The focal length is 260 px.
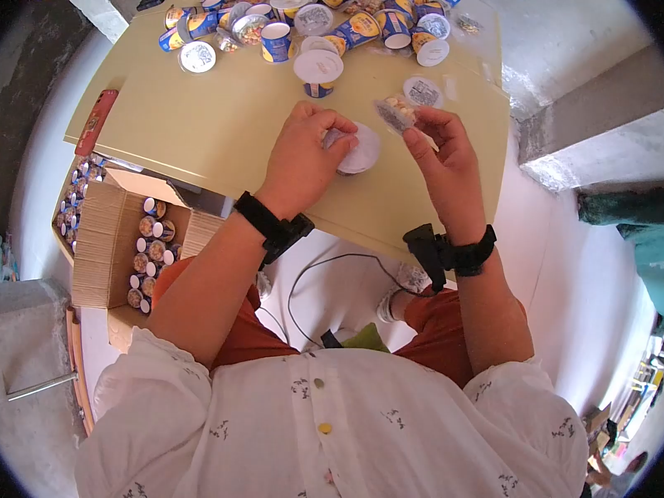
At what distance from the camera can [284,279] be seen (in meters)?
0.780

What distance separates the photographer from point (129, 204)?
2.015 ft

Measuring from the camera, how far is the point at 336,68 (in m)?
0.298

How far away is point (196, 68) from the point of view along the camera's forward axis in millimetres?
332

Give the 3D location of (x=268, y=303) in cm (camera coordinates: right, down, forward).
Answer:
(-19.5, 16.8, 76.1)

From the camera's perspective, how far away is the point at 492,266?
241mm

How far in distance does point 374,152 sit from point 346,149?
47mm

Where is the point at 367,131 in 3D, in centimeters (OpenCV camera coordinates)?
(4.6, -15.0, 29.9)

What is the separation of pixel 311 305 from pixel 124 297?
2.084 ft

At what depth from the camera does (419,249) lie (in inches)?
11.61

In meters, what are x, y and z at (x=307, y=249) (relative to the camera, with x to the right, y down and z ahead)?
(-0.075, 0.003, 0.781)

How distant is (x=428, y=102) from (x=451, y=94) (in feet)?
0.268

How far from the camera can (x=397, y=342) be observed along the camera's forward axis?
77.9cm

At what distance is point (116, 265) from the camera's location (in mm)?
580

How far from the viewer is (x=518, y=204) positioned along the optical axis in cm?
84.1
